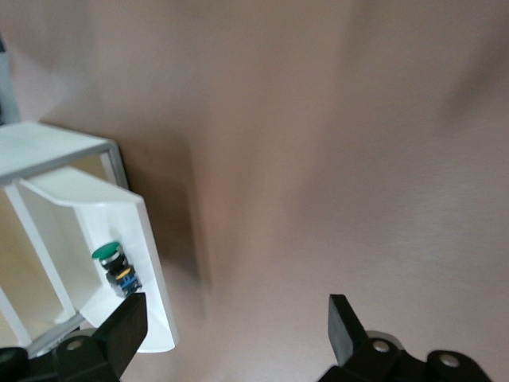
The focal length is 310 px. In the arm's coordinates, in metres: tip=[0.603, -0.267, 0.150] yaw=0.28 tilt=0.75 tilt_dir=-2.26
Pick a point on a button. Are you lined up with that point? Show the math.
Button: pixel (117, 267)
Going straight down, the gripper lands at: (350, 199)
Error right in the image ≈ -0.282 m
Error up in the image ≈ -0.157 m
Image right, in the arm's axes = (cos(yaw), sin(yaw)) = (cos(0.28), sin(0.28)) = (0.961, 0.276)
Image up, in the arm's axes = (-sin(yaw), cos(yaw)) = (-0.276, 0.961)
Move = error right · image right + error up · image up = -0.282 · (0.961, 0.276) + (-0.157) · (-0.276, 0.961) = (-0.228, -0.229) m
Target = tip + move = (0.603, -0.267) + (-0.228, -0.229) = (0.375, -0.496) m
Distance to move = √((-0.228)² + (-0.229)²) = 0.323 m
Lined up (within 0.02 m)? 0.323 ≥ 0.02, so no
